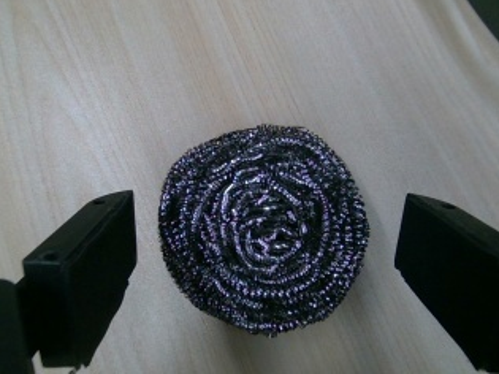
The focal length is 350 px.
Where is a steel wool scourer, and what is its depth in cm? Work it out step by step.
Pixel: (262, 227)
Opposite edges: (231, 134), (295, 326)
Apparent size = sqrt((295 - 231)^2 + (326 - 134)^2) = 202 px
Physical size: about 5.5 cm
Distance = focal length * physical size / apparent size = 350 * 5.5 / 202 = 9.5 cm
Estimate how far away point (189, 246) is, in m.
0.093
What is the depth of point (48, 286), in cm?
6.1
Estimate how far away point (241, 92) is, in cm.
13.2
